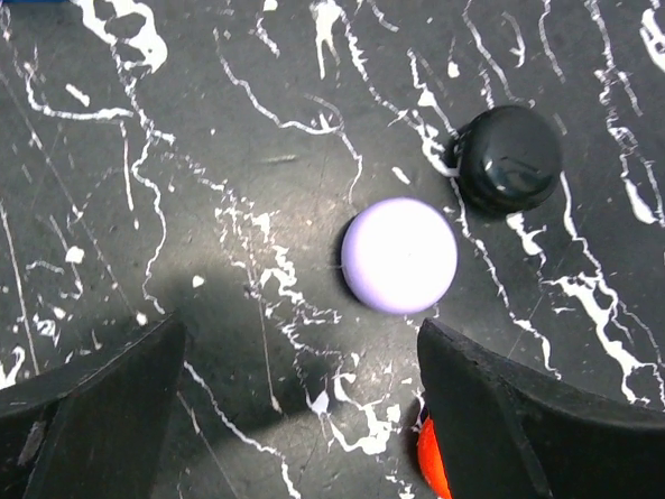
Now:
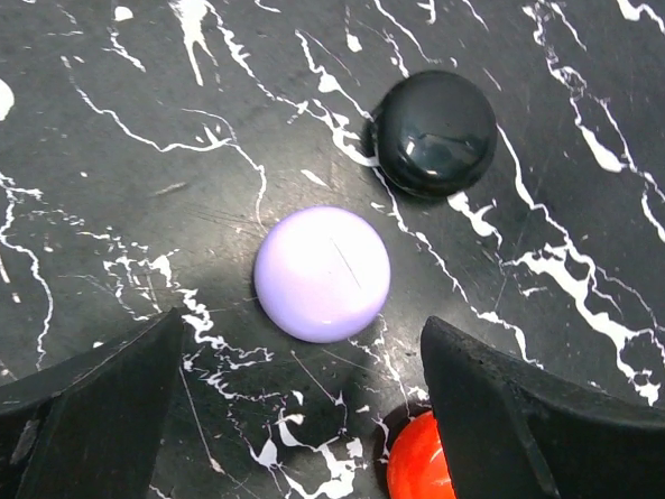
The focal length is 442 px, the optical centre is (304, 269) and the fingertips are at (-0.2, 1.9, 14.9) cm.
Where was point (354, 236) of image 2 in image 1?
[432, 229]
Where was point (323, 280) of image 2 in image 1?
[397, 262]
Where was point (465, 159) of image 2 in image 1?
[531, 186]
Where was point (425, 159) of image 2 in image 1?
[499, 178]
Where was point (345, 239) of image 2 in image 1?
[424, 231]
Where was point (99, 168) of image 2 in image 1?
[226, 129]
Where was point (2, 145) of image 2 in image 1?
[150, 92]
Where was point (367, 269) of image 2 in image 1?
[438, 259]
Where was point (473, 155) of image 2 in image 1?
[538, 184]
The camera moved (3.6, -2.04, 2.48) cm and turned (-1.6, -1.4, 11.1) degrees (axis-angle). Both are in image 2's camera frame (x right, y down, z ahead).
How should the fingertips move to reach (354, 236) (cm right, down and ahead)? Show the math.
Same point in image 1: (432, 229)
Lens distortion: small
Without the rotation = (432, 229) rotated by (1.6, 1.4, -11.1) degrees = (433, 191)
Shift in x = 433 - 354 = 79 px
Pixels from centre = 433 - 304 = 129 px
Depth = (focal length · move right - pixels from centre · move ahead) / shift = (442 · 3.6 - 129 · 2.48) / 79 = (1591.2 - 319.92) / 79 = 1271.28 / 79 = 16.1 cm
Right of the camera = (x - centre x) · depth / focal length = (354 - 304) · 16.1 / 442 = 1.8 cm
Down from the camera = (y - centre y) · depth / focal length = (236 - 269) · 16.1 / 442 = -1.2 cm
Offset = (right, down, depth) - fingertips = (1.8, -1.2, 16.1) - (-0.2, 1.9, 14.9) = (2.0, -3.1, 1.2) cm
Between the fingers? no
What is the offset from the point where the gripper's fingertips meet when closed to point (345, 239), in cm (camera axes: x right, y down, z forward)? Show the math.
Same point in image 1: (424, 231)
Lens distortion: small
Without the rotation = (424, 231) rotated by (1.6, 1.4, -11.1) degrees = (425, 195)
Shift in x = 425 - 345 = 80 px
Pixels from centre = 425 - 304 = 121 px
Depth = (focal length · move right - pixels from centre · move ahead) / shift = (442 · 3.6 - 121 · 2.48) / 80 = (1591.2 - 300.08) / 80 = 1291.12 / 80 = 16.1 cm
Right of the camera = (x - centre x) · depth / focal length = (345 - 304) · 16.1 / 442 = 1.5 cm
Down from the camera = (y - centre y) · depth / focal length = (239 - 269) · 16.1 / 442 = -1.1 cm
Offset = (right, down, depth) - fingertips = (1.5, -1.1, 16.1) - (-0.2, 1.9, 14.9) = (1.7, -3.0, 1.2) cm
Between the fingers? no
